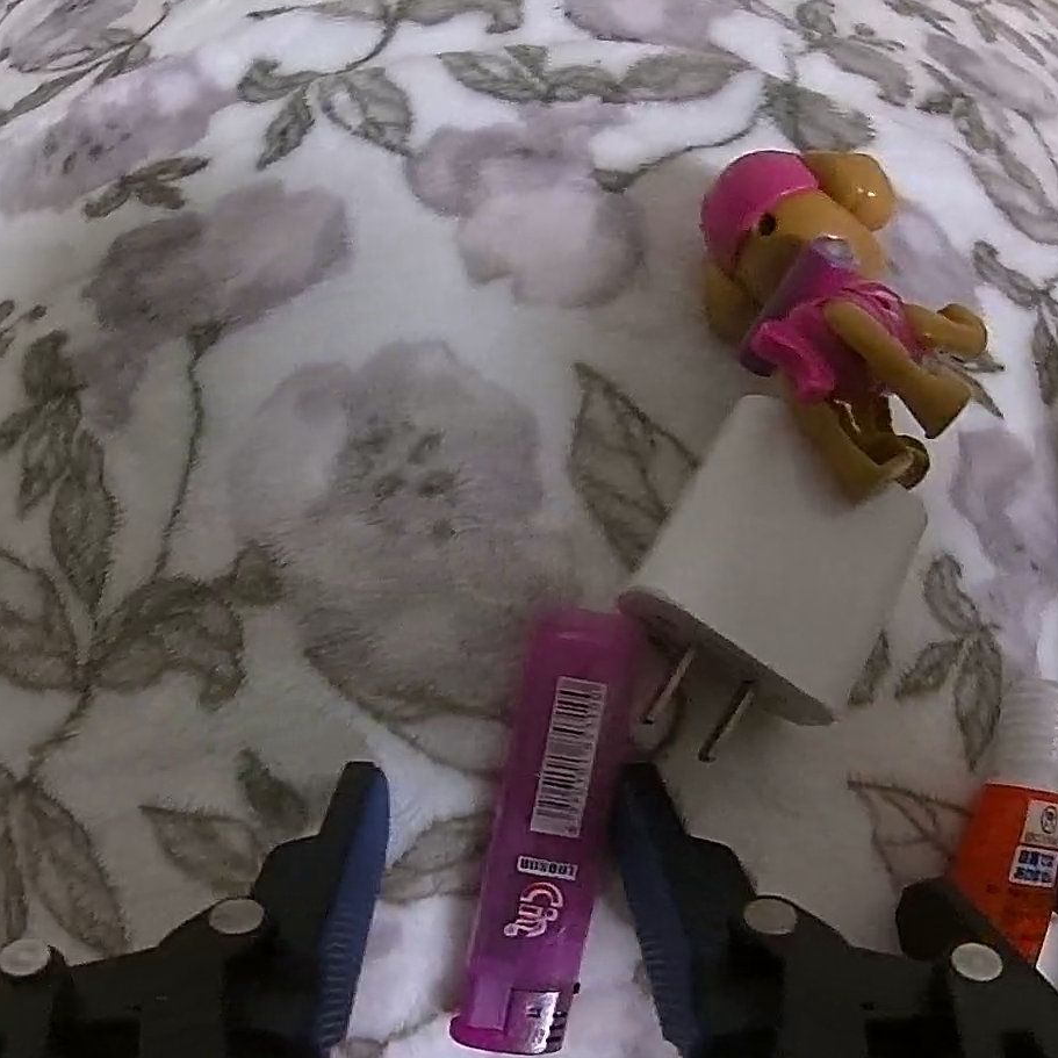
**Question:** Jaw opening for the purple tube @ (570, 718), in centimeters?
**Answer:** 1.9 centimeters.

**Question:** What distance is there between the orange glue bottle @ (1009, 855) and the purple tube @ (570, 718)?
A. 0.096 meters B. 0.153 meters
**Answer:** A.

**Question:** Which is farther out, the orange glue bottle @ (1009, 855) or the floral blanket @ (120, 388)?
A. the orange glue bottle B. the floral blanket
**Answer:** B.

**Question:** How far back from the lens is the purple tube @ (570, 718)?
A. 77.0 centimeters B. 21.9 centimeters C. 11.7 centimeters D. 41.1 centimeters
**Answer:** C.

